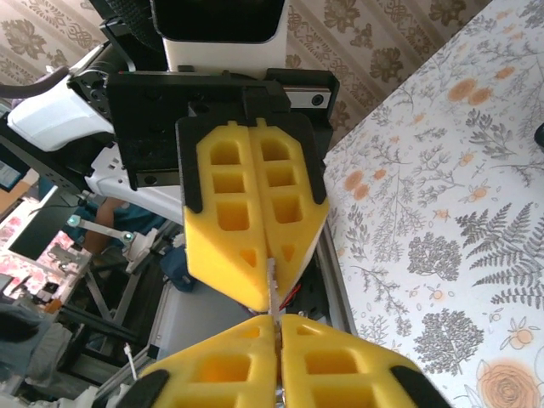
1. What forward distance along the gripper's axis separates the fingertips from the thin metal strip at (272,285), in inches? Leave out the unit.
0.4
